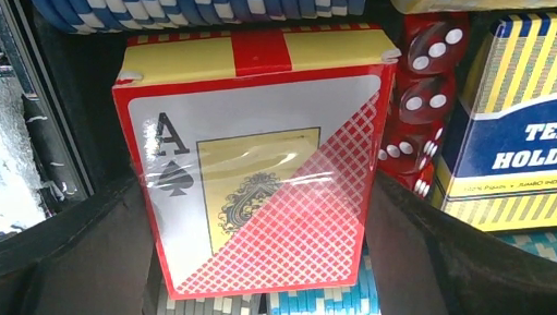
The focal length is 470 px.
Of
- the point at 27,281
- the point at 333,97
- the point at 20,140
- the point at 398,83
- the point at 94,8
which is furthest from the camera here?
the point at 20,140

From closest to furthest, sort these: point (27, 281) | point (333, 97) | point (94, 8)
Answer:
point (27, 281)
point (94, 8)
point (333, 97)

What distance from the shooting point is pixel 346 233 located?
14.8cm

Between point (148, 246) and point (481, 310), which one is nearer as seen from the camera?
point (481, 310)

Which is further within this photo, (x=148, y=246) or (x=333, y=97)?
(x=148, y=246)

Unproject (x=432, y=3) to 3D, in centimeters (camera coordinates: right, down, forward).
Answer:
(3.2, -3.2, 9.7)

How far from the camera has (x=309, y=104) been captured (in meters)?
0.111

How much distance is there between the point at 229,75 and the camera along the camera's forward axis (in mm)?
103

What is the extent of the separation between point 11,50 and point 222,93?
5.0 cm

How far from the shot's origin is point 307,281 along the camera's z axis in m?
0.163

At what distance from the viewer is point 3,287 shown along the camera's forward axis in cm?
6.2

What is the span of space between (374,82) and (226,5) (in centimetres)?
3.9

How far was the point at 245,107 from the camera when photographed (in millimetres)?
109

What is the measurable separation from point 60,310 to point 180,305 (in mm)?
102

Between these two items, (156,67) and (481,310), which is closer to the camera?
(481,310)

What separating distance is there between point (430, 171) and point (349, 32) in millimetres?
69

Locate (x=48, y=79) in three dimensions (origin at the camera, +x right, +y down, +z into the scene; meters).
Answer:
(-0.054, -0.018, 0.108)

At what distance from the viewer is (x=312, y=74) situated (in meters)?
0.105

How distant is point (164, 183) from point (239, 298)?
0.073m

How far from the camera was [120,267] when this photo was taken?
11.0 cm

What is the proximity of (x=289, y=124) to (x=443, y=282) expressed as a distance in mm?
50

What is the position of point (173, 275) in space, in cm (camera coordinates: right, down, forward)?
(-3.3, 3.7, 15.1)

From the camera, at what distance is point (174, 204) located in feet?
0.421
